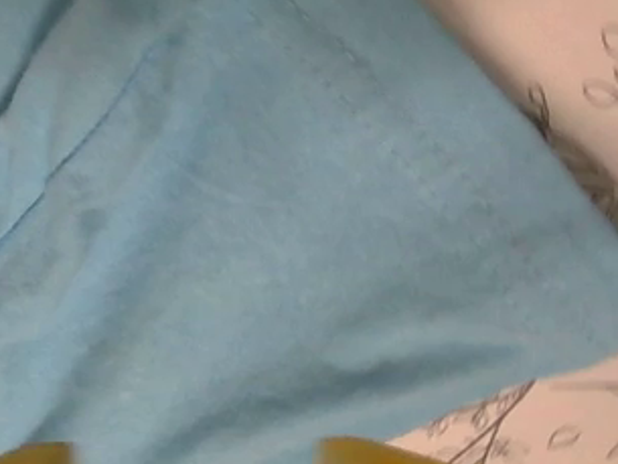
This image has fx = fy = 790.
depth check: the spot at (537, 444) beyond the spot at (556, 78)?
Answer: Yes
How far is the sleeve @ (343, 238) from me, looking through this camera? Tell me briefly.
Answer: Somewhere near 16.5 cm.
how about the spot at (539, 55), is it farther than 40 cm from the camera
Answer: No
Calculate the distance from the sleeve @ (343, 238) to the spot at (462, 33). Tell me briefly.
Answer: About 4.7 cm apart.
